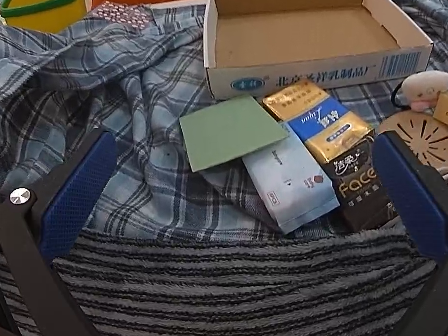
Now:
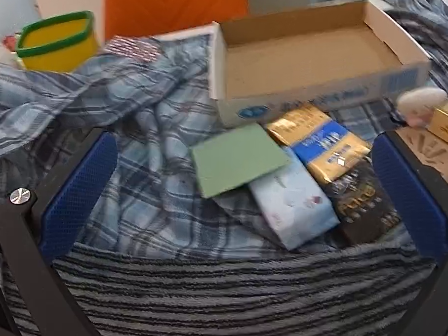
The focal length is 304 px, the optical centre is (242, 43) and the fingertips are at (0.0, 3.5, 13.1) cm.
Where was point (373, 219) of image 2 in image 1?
[377, 202]
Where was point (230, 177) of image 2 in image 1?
[221, 151]
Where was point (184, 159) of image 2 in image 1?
[171, 129]
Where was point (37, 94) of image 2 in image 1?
[16, 49]
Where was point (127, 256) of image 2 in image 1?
[104, 234]
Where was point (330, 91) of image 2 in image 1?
[329, 68]
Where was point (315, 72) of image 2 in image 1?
[313, 49]
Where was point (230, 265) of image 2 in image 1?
[220, 249]
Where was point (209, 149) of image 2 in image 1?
[198, 121]
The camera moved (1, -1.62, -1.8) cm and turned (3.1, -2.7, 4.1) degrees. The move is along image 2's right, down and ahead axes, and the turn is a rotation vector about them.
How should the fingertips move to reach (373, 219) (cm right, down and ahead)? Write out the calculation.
Match in image 1: (377, 202)
Lens distortion: noticeable, but triangulation still works here
Without the rotation = (377, 202) rotated by (-3.1, 2.7, -4.1) degrees = (411, 216)
Parallax in x = 411 - 373 = 38 px
Pixels from centre = 411 - 242 = 169 px
Depth = (focal length · move right - pixels from centre · move ahead) / parallax = (304 · 1 - 169 · (-1.8)) / 38 = (304 - (-304.2)) / 38 = 608.2 / 38 = 16.0 cm
Right of the camera ≈ 8.6 cm
Down from the camera ≈ 11.4 cm
Offset = (right, down, depth) - fingertips = (8.6, 11.4, 16.0) - (0.0, 3.5, 13.1) = (8.6, 7.9, 2.9) cm
Between the fingers? no
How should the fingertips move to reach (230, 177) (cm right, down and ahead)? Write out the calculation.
Match in image 1: (221, 151)
Lens distortion: noticeable, but triangulation still works here
Without the rotation = (221, 151) rotated by (-3.1, 2.7, -4.1) degrees = (244, 170)
Parallax in x = 244 - 230 = 14 px
Pixels from centre = 244 - 242 = 2 px
Depth = (focal length · move right - pixels from centre · move ahead) / parallax = (304 · 1 - 2 · (-1.8)) / 14 = (304 - (-3.6)) / 14 = 307.6 / 14 = 22.0 cm
Right of the camera ≈ -0.9 cm
Down from the camera ≈ 10.3 cm
Offset = (right, down, depth) - fingertips = (-0.9, 10.3, 22.0) - (0.0, 3.5, 13.1) = (-0.9, 6.8, 8.9) cm
Between the fingers? no
